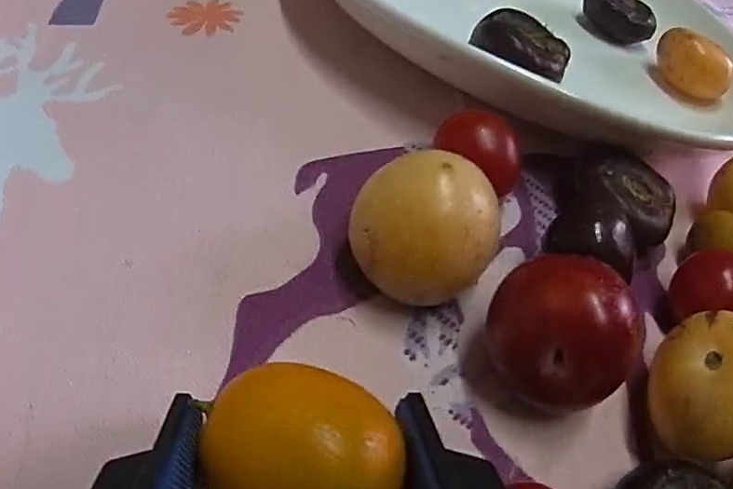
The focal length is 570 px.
**To get to the yellow round fruit at (x=424, y=227) in this view, which way must the yellow-orange fruit at (x=303, y=458) slide, left or right?
Options: right | left**
right

**With the gripper camera view in mind, would the yellow round fruit at (x=424, y=227) be narrower than 7 centimetres?
Options: No | Yes**
Yes

**When the red plum at (x=563, y=330) is moved to the yellow round fruit at (x=424, y=227), does it go right or left in the photo?
Options: right | left**
left

**With the red plum at (x=563, y=330) as the fixed target, is the yellow-orange fruit at (x=303, y=458) moved down or up in the image?
Options: down | up**
up

